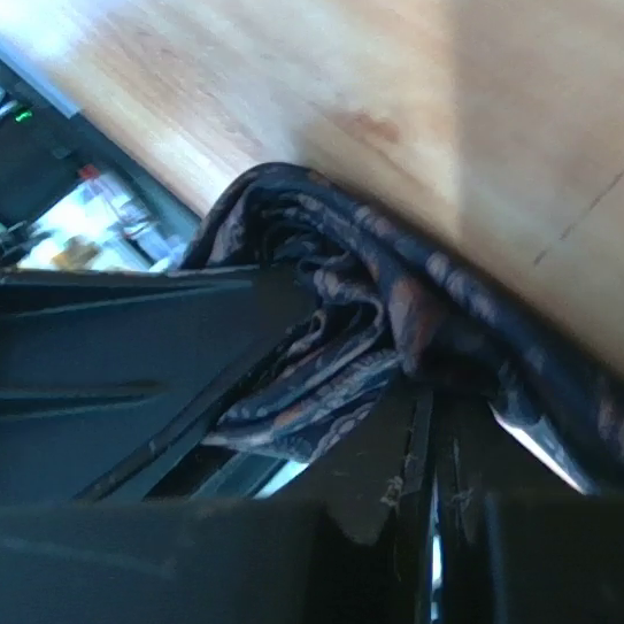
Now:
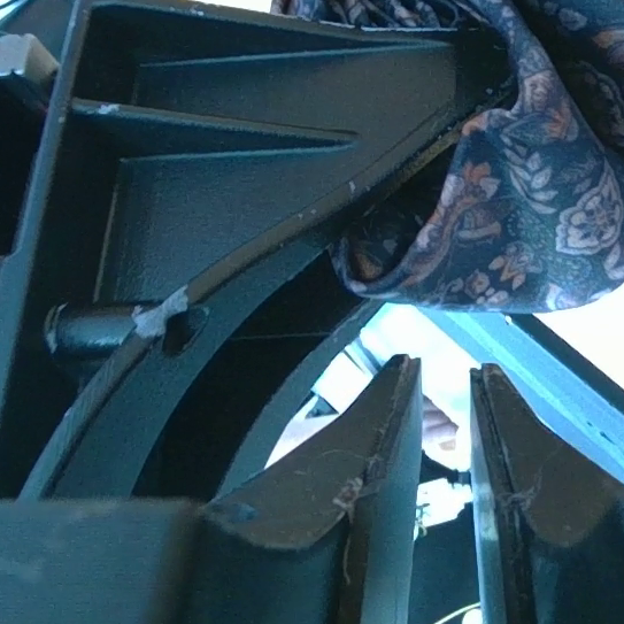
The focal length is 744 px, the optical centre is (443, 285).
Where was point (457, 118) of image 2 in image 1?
moved
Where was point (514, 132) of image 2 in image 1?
moved
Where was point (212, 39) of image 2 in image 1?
moved
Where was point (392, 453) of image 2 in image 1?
on the gripper
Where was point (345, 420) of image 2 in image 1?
on the gripper
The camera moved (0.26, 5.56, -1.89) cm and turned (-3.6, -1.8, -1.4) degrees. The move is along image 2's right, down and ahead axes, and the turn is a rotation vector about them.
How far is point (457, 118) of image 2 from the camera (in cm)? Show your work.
Match in image 1: it moved, so can't triangulate
Estimated depth ≈ 13.0 cm
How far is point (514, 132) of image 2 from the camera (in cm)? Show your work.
Match in image 1: it moved, so can't triangulate
Estimated depth ≈ 11.8 cm
